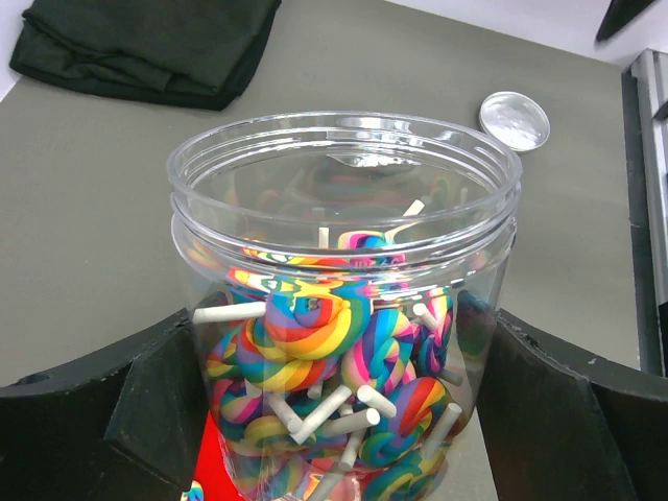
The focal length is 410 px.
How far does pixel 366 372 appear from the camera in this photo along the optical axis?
84mm

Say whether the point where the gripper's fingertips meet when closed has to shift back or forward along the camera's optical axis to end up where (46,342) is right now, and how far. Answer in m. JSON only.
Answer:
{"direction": "forward", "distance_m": 0.191}

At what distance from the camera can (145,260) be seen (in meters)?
0.379

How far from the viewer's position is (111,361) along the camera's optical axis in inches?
3.35

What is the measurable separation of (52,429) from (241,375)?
0.120 feet

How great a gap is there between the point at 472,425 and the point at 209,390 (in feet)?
1.021

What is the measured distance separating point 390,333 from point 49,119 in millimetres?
493

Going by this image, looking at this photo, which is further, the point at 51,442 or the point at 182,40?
the point at 182,40

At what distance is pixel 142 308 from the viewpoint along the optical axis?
361 millimetres

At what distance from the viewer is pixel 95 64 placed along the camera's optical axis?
1.408ft

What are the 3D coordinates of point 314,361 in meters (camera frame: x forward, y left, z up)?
(0.083, 0.005, -0.023)

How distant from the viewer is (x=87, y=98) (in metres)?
0.441

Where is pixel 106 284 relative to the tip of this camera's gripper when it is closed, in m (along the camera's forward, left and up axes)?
(0.216, 0.211, -0.011)

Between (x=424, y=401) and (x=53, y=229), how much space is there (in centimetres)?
41.2

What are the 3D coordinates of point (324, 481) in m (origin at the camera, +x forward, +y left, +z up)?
(0.095, 0.004, -0.054)

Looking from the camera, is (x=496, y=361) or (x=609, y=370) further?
(x=496, y=361)

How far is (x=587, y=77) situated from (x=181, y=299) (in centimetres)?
58.9

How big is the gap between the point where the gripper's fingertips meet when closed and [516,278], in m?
0.323

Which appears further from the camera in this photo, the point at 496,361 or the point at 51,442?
the point at 496,361

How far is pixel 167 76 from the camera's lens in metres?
0.419

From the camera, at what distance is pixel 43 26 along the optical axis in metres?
0.418

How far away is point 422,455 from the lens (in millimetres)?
99

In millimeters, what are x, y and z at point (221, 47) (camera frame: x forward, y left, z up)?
(440, 128, 221)

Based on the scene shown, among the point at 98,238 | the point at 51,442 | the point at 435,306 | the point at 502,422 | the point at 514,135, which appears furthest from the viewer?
the point at 514,135

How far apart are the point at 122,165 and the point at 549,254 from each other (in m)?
0.457

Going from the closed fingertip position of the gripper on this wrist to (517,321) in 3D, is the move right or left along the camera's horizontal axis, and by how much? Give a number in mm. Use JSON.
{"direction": "right", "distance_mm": 48}

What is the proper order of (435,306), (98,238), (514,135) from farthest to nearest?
(514,135) → (98,238) → (435,306)
